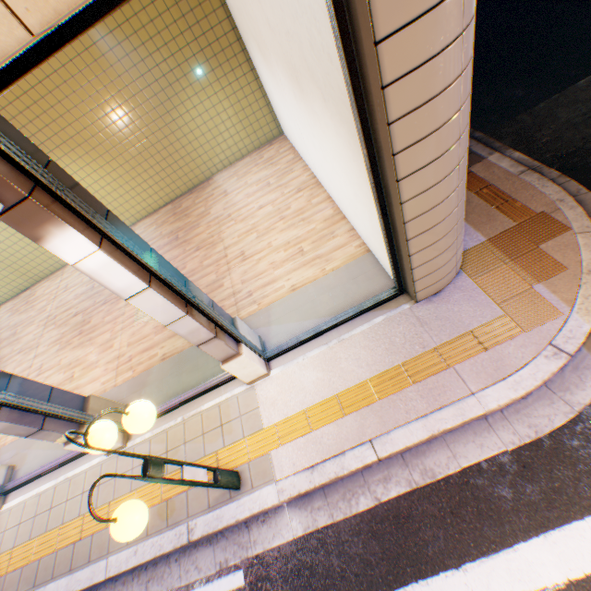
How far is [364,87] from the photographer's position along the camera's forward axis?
2.44 metres

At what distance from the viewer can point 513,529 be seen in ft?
9.78

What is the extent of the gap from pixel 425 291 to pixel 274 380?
267 centimetres

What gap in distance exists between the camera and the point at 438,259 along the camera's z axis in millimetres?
3869

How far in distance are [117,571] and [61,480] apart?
2213mm

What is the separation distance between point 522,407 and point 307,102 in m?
4.86

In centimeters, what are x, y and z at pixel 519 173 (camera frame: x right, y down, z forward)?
(383, -209, 505)

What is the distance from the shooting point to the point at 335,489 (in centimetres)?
375

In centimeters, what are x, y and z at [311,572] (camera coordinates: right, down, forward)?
(19, 321, 342)

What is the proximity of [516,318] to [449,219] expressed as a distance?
64.7 inches

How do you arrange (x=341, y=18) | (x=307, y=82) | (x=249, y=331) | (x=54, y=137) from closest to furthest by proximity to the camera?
(x=341, y=18), (x=307, y=82), (x=249, y=331), (x=54, y=137)

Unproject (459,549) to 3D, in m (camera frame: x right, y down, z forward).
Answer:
(1.69, 2.63, 3.05)

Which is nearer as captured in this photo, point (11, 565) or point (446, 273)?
point (446, 273)

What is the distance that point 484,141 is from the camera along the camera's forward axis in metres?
6.06

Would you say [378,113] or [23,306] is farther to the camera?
[23,306]

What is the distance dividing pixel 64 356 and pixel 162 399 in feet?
13.0

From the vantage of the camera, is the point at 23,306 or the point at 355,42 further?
the point at 23,306

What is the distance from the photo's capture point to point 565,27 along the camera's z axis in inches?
279

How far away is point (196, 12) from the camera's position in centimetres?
692

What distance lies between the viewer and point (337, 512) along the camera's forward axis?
3625 mm

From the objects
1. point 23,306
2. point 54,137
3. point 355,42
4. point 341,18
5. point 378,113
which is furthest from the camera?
point 23,306

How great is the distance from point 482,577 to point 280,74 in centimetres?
720

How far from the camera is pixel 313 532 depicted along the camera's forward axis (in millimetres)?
3619
